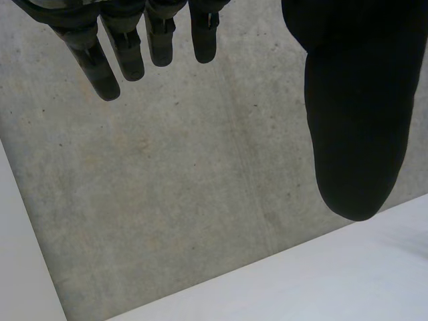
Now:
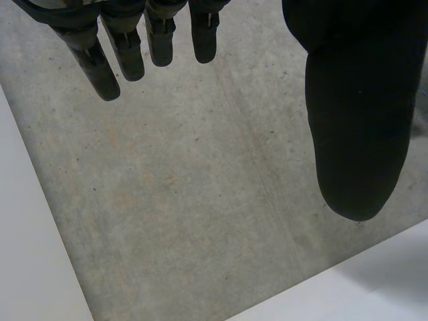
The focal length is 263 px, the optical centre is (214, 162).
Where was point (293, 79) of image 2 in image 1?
[284, 53]
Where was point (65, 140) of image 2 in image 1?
[30, 87]
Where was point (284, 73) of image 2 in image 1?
[275, 45]
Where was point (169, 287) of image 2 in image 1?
[134, 253]
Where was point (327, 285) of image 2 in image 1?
[290, 261]
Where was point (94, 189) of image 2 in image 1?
[60, 145]
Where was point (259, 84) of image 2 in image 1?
[248, 53]
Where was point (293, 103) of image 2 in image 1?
[280, 78]
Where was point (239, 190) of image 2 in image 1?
[215, 161]
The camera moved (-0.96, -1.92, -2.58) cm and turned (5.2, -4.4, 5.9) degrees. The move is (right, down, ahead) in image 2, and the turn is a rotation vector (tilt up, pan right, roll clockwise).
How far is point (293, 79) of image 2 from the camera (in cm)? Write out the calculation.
In image 1: (284, 53)
Lens distortion: small
With the camera's turn undone = (284, 53) rotated by (-5.2, 4.4, -5.9) degrees = (293, 71)
Parallax in y = 71 - 79 = -8 px, too small to triangulate
Estimated depth ≈ 78.4 cm
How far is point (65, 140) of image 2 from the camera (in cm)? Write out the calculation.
In image 1: (30, 87)
Lens distortion: small
With the camera's turn undone = (30, 87) rotated by (-5.2, 4.4, -5.9) degrees = (56, 132)
Parallax in x = 56 - 65 = -9 px, too small to triangulate
Estimated depth ≈ 71.0 cm
